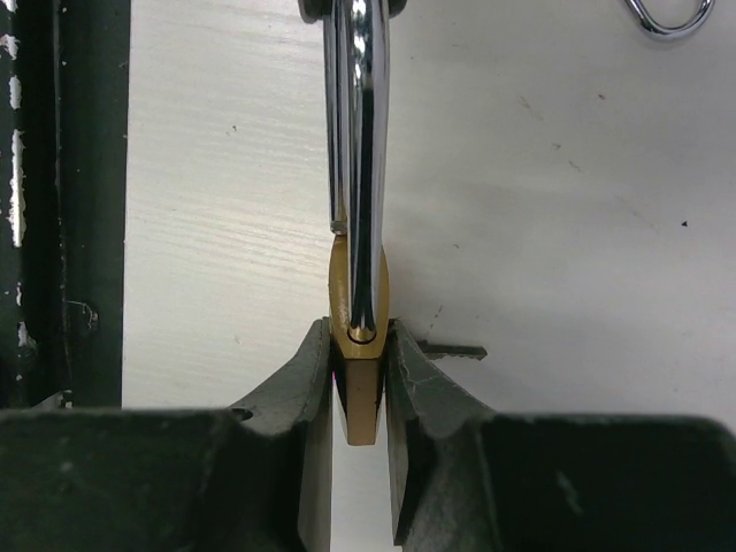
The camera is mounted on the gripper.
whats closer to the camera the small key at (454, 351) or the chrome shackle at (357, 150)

the chrome shackle

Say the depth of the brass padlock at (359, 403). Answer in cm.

approximately 11.8 cm

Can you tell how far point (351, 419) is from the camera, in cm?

approximately 12.2 cm

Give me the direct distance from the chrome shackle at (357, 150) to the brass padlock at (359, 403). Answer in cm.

approximately 6.9 cm

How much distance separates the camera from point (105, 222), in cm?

approximately 20.1 cm

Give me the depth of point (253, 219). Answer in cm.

approximately 17.4 cm

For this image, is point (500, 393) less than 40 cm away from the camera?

yes

